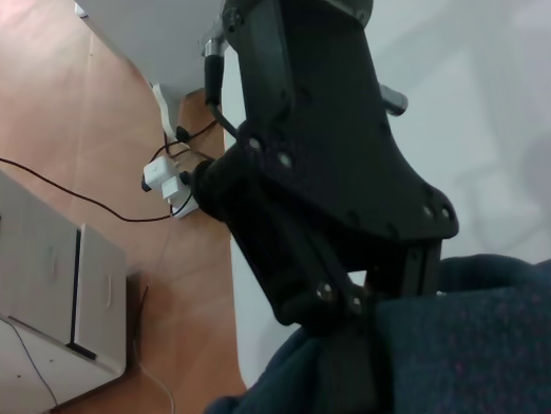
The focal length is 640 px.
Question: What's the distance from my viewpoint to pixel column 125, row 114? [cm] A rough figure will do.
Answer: 213 cm.

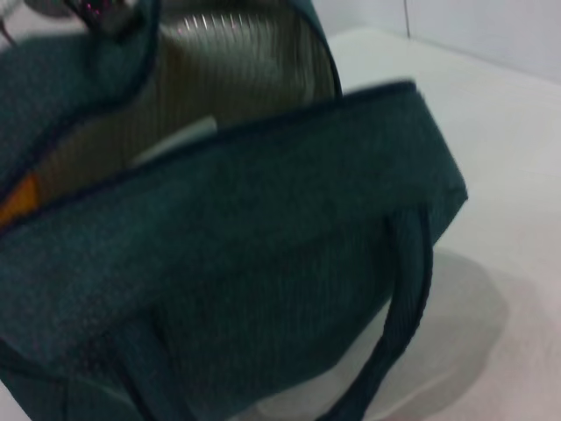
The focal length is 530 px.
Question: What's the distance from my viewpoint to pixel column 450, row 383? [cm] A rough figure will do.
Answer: 30 cm.

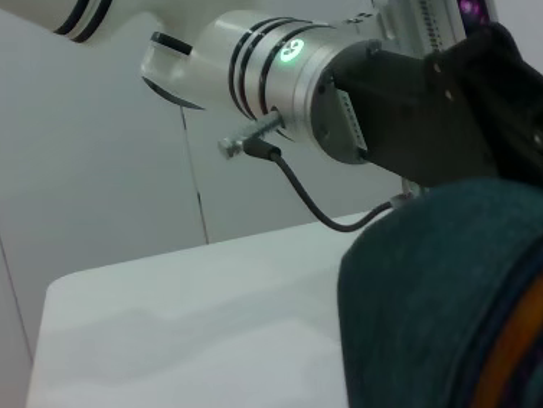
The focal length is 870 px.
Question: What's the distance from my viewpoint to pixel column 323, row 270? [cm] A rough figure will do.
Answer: 71 cm.

